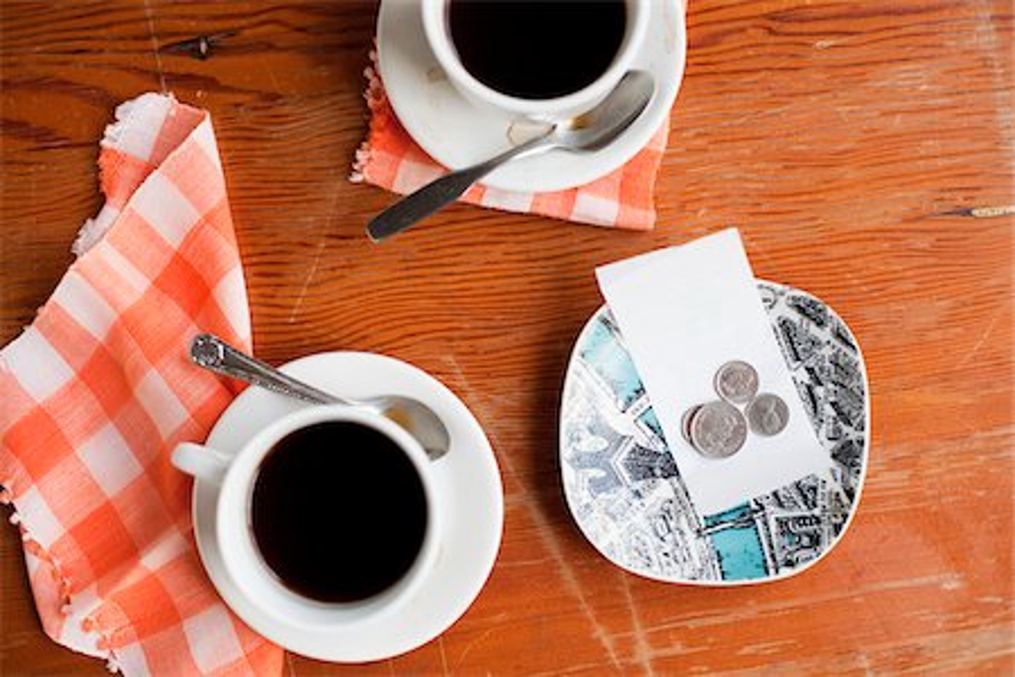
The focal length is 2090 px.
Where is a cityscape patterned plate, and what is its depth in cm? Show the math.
Position in the image: (655, 488)
Edge pixels: (565, 490), (867, 425)
Size in the image = sqrt((867 - 565)^2 + (490 - 425)^2) = 309 px
True size ≈ 13.8 cm
Distance from the camera = focal length * true size / size in the image = 2090 * 13.8 / 309 = 93.3 cm
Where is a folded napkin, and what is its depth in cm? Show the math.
Position in the image: (567, 204)
Edge pixels: (364, 145), (652, 204)
Size in the image = sqrt((652 - 364)^2 + (204 - 145)^2) = 294 px
True size ≈ 13.0 cm
Distance from the camera = focal length * true size / size in the image = 2090 * 13.0 / 294 = 92.4 cm
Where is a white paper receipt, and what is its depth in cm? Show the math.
Position in the image: (691, 355)
Edge pixels: (659, 251), (765, 493)
Size in the image = sqrt((765 - 659)^2 + (493 - 251)^2) = 264 px
True size ≈ 11.8 cm
Distance from the camera = focal length * true size / size in the image = 2090 * 11.8 / 264 = 93.4 cm
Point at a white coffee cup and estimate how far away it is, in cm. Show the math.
Position in the image: (246, 544)
Edge pixels: (174, 454), (422, 581)
Size in the image = sqrt((422 - 174)^2 + (581 - 454)^2) = 279 px
True size ≈ 11.4 cm
Distance from the camera = focal length * true size / size in the image = 2090 * 11.4 / 279 = 85.4 cm
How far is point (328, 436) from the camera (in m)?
0.862
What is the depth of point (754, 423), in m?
0.937
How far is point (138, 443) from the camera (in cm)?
92.8
